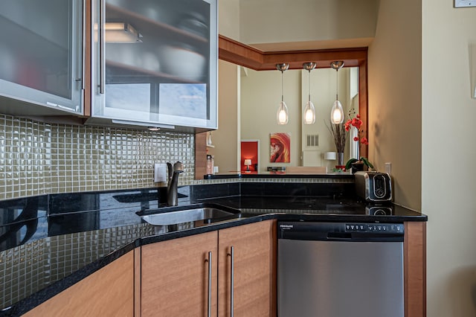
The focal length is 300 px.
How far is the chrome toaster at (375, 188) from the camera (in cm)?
182.6
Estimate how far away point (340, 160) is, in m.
5.023
